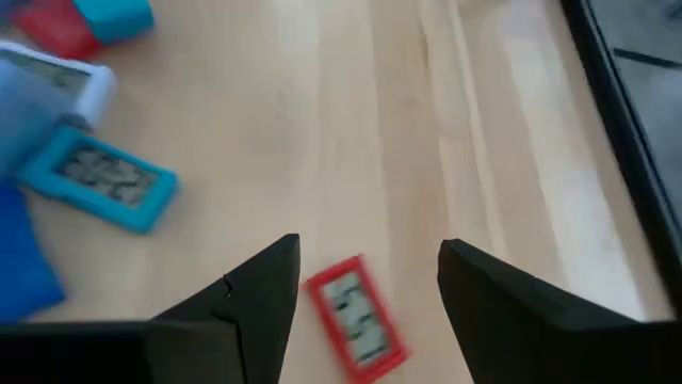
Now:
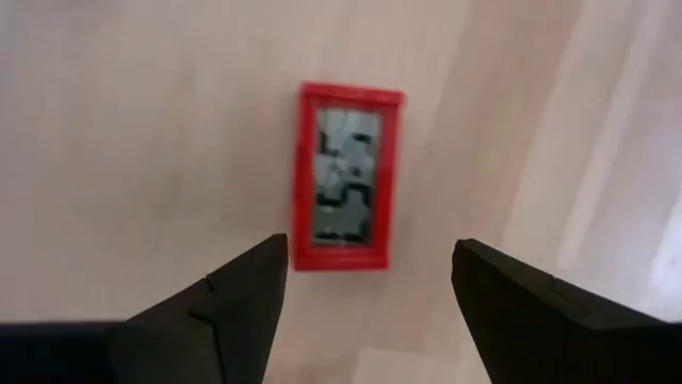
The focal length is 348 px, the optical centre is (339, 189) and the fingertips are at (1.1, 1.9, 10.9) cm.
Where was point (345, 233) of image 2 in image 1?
[374, 348]
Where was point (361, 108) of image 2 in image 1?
[343, 274]
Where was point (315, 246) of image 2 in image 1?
[361, 367]
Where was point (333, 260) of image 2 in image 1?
[375, 370]
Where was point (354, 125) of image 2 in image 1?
[344, 285]
